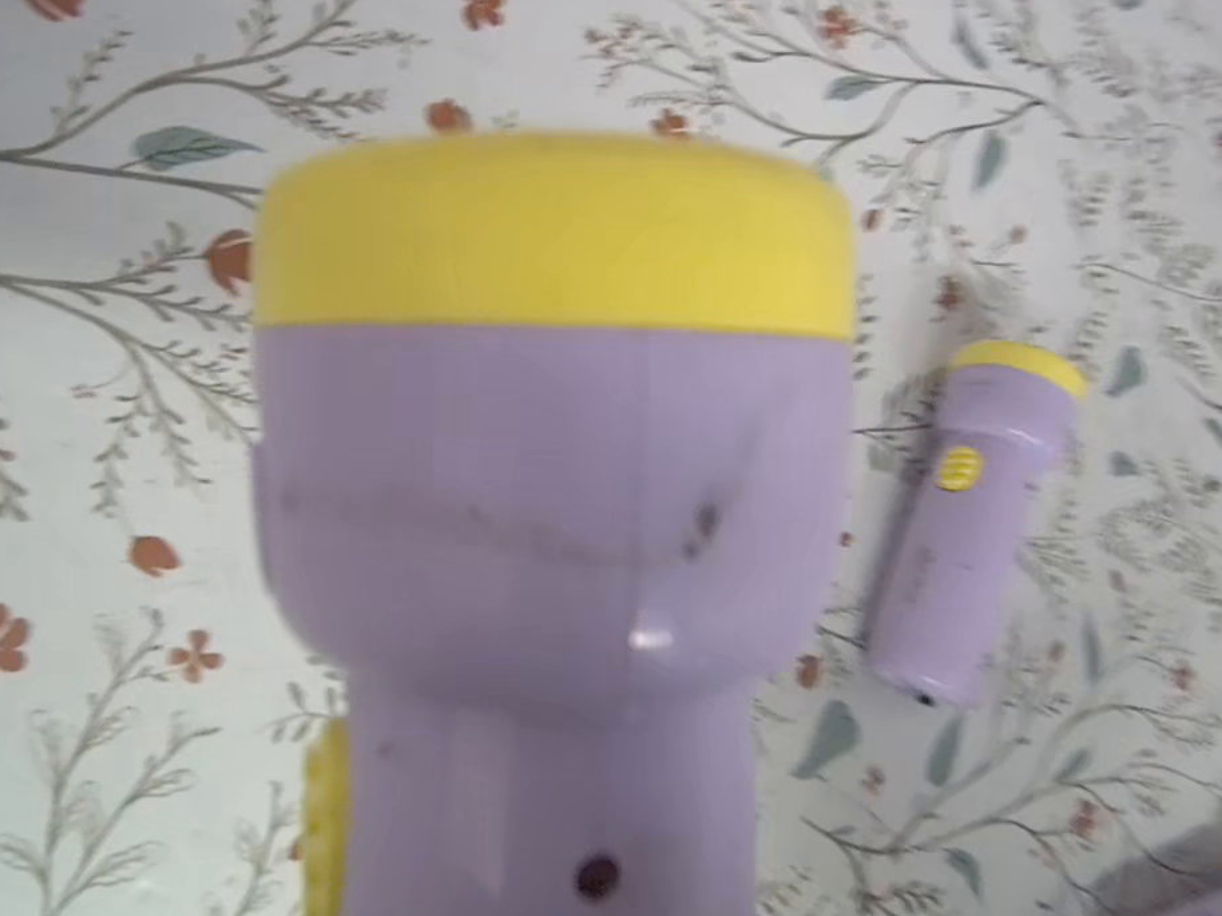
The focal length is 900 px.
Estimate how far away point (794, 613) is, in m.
0.064
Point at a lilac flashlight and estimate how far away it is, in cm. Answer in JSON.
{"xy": [1011, 388], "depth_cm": 31.5}
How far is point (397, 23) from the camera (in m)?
0.248
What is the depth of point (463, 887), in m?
0.062
